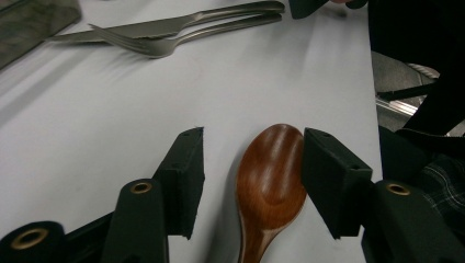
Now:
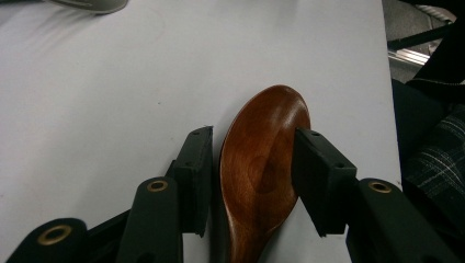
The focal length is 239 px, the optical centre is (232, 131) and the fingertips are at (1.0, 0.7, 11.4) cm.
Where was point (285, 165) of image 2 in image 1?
[292, 184]
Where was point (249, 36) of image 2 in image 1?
[266, 83]
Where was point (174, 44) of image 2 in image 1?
[208, 86]
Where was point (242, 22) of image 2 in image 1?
[261, 71]
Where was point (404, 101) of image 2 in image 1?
[392, 147]
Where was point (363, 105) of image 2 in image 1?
[355, 145]
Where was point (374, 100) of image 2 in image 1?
[364, 141]
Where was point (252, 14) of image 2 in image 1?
[270, 65]
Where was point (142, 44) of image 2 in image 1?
[183, 84]
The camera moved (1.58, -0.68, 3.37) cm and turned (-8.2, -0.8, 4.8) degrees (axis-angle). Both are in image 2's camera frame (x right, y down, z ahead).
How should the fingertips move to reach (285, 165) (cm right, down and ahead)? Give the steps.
Match in image 1: (292, 184)
Lens distortion: small
Corrected for the turn = (292, 184) rotated by (8.2, 0.8, -4.8) degrees = (297, 144)
Shift in y = 144 − 165 = -21 px
Pixels from centre = 144 − 131 = 13 px
Depth = (focal length × move down − pixels from centre × move ahead) ÷ shift = (239 × (-0.68) − 13 × 3.37) ÷ (-21) = (-162.52 − 43.81) ÷ (-21) = -206.33 ÷ (-21) = 9.8 cm
Right of the camera = (x − centre x) × depth ÷ focal length = (285 − 232) × 9.8 ÷ 239 = 2.2 cm
Down from the camera = (y − centre y) × depth ÷ focal length = (165 − 131) × 9.8 ÷ 239 = 1.4 cm
From the fingertips = (right, down, depth) − fingertips = (2.2, 1.4, 9.8) − (1.0, 0.7, 11.4) = (1.2, 0.7, -1.6) cm
Between the fingers? yes
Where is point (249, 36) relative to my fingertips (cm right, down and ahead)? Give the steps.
Match in image 1: (266, 83)
Lens distortion: small
Corrected for the turn = (266, 83) rotated by (8.2, 0.8, -4.8) degrees = (265, 43)
Shift in x = 265 − 249 = 16 px
Pixels from centre = 265 − 232 = 33 px
Depth = (focal length × move right − pixels from centre × move ahead) ÷ shift = (239 × 1.58 − 33 × 3.37) ÷ 16 = (377.62 − 111.21) ÷ 16 = 266.41 ÷ 16 = 16.7 cm
Right of the camera = (x − centre x) × depth ÷ focal length = (249 − 232) × 16.7 ÷ 239 = 1.2 cm
Down from the camera = (y − centre y) × depth ÷ focal length = (36 − 131) × 16.7 ÷ 239 = -6.6 cm
From the fingertips = (right, down, depth) − fingertips = (1.2, -6.6, 16.7) − (1.0, 0.7, 11.4) = (0.2, -7.3, 5.3) cm
Between the fingers? no
